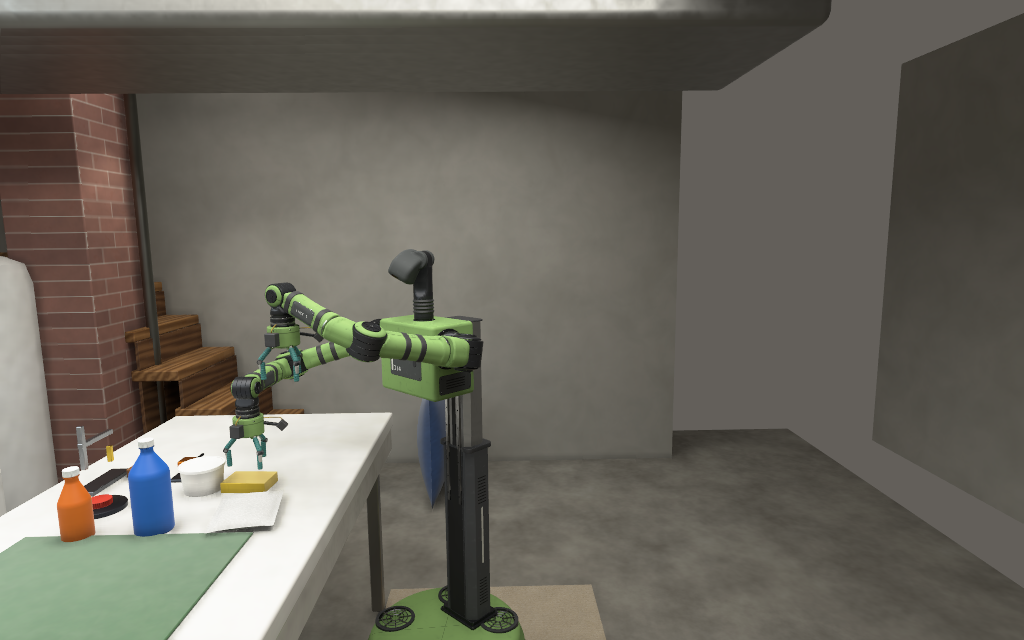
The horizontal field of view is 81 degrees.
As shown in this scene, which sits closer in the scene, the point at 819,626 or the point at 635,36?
the point at 635,36

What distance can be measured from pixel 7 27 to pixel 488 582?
7.438ft

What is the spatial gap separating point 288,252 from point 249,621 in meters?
3.139

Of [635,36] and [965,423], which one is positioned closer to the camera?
[635,36]

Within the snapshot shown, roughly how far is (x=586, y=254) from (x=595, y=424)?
3.862 feet

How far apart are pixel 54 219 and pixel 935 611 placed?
4.402m

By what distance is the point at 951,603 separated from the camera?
2563 mm

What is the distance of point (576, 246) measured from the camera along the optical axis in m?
4.011

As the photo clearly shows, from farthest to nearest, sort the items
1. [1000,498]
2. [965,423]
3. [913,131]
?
[913,131] → [965,423] → [1000,498]

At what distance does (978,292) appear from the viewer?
3523 mm

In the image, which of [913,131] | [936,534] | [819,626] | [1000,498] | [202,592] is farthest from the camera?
[913,131]

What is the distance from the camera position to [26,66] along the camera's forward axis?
214.5cm

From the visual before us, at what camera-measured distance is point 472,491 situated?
201.1cm

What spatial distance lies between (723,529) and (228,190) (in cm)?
361.5

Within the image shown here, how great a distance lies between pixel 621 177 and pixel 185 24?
2.762m

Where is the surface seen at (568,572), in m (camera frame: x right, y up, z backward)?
(0.265, -1.182, -2.826)

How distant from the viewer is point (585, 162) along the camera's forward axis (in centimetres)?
393.4

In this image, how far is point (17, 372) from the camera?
2.942m

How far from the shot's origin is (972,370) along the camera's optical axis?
140.78 inches

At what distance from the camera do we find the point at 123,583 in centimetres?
128.5

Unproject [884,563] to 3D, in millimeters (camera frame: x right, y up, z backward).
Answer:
(1774, -1160, -2874)

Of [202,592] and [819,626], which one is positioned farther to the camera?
[819,626]

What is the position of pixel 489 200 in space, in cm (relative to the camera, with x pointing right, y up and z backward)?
(-14.7, 78.3, -395.4)
